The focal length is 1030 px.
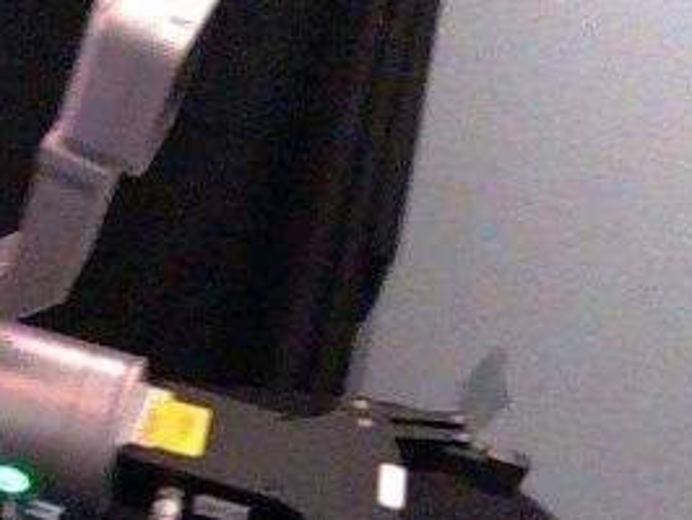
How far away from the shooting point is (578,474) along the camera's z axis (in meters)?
0.709

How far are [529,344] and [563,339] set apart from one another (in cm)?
3.9

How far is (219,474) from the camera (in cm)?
33.3

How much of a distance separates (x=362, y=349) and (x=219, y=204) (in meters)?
0.204

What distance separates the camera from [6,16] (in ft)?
2.826

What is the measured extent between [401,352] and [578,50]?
0.316m

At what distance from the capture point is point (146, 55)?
0.835 feet

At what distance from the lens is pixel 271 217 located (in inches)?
39.26

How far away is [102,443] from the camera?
0.329 m

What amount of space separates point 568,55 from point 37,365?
1.828 feet

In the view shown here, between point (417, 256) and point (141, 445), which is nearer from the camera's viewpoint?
point (141, 445)

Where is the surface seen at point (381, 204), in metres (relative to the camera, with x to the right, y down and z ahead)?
(0.031, -0.050, 0.980)

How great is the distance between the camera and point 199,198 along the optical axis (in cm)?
96.2

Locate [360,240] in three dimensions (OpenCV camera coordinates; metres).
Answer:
(0.012, -0.016, 0.983)

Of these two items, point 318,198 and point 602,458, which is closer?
point 602,458

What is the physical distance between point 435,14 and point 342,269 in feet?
0.799

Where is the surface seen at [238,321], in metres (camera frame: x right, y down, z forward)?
(-0.107, 0.061, 1.007)

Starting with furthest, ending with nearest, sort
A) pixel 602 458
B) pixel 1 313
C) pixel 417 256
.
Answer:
pixel 417 256 > pixel 602 458 > pixel 1 313

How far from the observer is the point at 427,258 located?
0.938 m

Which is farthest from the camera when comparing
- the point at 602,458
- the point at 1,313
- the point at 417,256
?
the point at 417,256

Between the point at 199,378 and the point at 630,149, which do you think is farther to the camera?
the point at 199,378

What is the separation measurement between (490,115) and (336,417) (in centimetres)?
54.2

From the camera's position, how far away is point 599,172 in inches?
28.94
